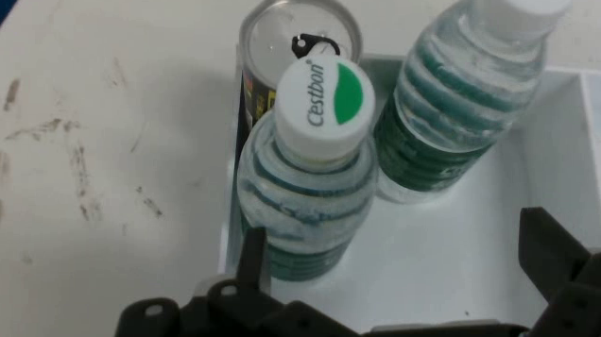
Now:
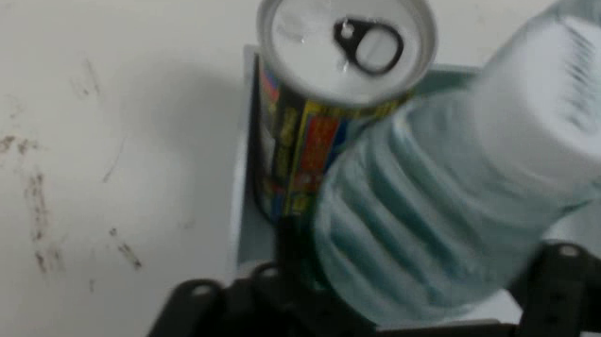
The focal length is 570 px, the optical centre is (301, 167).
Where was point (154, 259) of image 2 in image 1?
[170, 211]
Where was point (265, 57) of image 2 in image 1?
[244, 61]
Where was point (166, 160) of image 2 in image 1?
[178, 136]
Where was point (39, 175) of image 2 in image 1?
[81, 147]
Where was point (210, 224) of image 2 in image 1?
[213, 184]
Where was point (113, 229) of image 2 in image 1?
[139, 188]
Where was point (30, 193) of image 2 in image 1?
[75, 162]
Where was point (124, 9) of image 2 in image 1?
[142, 17]
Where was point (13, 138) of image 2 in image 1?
[60, 120]
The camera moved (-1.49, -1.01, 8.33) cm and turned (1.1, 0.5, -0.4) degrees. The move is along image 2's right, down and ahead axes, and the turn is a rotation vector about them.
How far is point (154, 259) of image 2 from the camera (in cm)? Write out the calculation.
Same point in image 1: (170, 211)
Lens distortion: small
Corrected for the turn = (170, 211) rotated by (-1.1, -0.5, 0.4) degrees = (164, 221)
Parallax in y = 221 - 259 = -38 px
Pixels from centre = 221 - 167 = 54 px
Depth = (focal length * move down - pixels from centre * move ahead) / parallax = (570 * (-1.01) - 54 * 8.33) / (-38) = (-575.7 - 449.82) / (-38) = -1025.52 / (-38) = 27.0 cm
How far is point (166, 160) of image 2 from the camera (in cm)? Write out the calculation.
Same point in image 1: (178, 136)
Lens distortion: small
Corrected for the turn = (178, 136) rotated by (-1.1, -0.5, 0.4) degrees = (173, 146)
Parallax in y = 146 - 160 = -14 px
Pixels from centre = 146 - 167 = -21 px
Depth = (focal length * move down - pixels from centre * move ahead) / parallax = (570 * (-1.01) - (-21) * 8.33) / (-14) = (-575.7 - (-174.93)) / (-14) = -400.77 / (-14) = 28.6 cm
